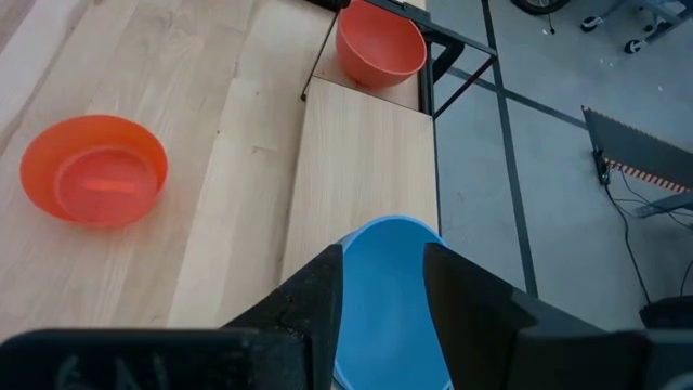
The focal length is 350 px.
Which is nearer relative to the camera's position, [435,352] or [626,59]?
[435,352]

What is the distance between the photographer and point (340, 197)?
1.404 feet

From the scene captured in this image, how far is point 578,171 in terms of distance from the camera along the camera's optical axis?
216.3 cm

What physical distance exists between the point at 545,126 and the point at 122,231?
243.5cm

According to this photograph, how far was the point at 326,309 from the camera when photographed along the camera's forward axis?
0.237 feet

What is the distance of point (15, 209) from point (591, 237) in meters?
2.364

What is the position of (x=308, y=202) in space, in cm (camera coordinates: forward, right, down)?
(40.9, -4.7, 0.5)

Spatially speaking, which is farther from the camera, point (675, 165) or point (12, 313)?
point (675, 165)

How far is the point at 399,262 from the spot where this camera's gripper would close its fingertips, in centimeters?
25.3

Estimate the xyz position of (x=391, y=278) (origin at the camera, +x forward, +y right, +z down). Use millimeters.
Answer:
(357, 44, 83)

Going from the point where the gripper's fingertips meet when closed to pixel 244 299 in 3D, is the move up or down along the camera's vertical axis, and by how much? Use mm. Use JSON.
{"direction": "down", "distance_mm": 92}

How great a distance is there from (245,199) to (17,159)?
8.88 inches

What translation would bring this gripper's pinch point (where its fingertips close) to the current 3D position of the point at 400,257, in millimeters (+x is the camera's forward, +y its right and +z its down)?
(243, 42, 41)

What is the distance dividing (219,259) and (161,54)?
0.284 meters

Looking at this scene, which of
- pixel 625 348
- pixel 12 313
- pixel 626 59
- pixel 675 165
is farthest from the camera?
pixel 626 59

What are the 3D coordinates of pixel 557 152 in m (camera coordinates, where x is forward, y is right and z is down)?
(2.154, 1.298, -0.283)

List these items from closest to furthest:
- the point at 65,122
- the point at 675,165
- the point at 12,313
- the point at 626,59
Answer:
the point at 12,313
the point at 65,122
the point at 675,165
the point at 626,59

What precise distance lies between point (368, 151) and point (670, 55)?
4.573 m

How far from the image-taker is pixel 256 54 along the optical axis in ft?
1.683

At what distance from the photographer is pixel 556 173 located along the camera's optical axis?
2069mm

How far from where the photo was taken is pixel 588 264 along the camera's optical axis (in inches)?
73.53

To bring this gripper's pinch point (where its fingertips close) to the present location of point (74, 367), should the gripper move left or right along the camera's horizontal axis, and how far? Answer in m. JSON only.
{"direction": "left", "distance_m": 0.039}

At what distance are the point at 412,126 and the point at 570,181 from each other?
2.012 metres

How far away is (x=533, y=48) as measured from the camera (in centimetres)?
255.3

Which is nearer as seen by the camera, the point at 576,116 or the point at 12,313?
the point at 12,313

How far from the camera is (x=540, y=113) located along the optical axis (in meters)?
2.258

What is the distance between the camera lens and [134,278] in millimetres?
349
